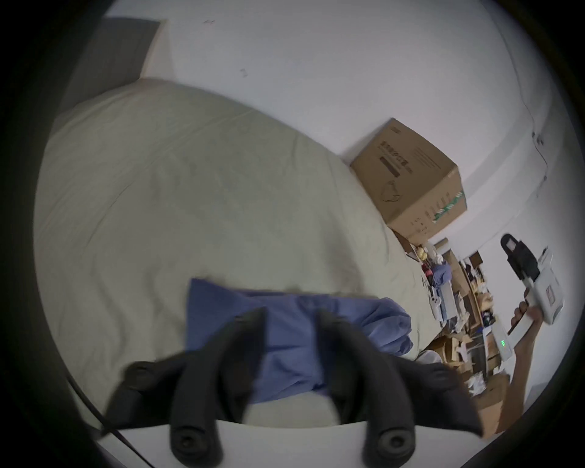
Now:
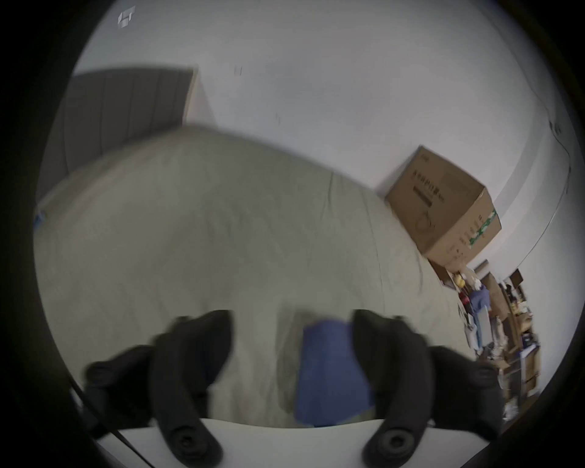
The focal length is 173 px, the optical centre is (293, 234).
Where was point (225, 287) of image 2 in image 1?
[168, 252]
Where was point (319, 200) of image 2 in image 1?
[282, 157]
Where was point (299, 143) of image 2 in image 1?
[264, 100]
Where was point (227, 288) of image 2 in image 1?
[171, 253]
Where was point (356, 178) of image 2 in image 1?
[321, 142]
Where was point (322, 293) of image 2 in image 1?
[287, 257]
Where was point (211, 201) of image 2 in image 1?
[158, 151]
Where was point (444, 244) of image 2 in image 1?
[408, 216]
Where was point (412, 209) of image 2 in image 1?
[377, 178]
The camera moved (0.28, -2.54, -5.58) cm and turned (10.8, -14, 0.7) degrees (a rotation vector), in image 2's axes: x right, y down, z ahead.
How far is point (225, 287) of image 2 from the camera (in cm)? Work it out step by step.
Match in image 1: (168, 252)
Lens distortion: too large to triangulate
Depth ≈ 25.9 cm
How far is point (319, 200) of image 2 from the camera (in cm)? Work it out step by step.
Match in image 1: (282, 157)
Lens distortion: small
With the camera's turn undone = (282, 157) rotated by (-10.8, 14, -0.7) degrees = (323, 193)
Disparity in y = 193 - 200 = -7 px, too small to triangulate
Depth ≈ 60.9 cm
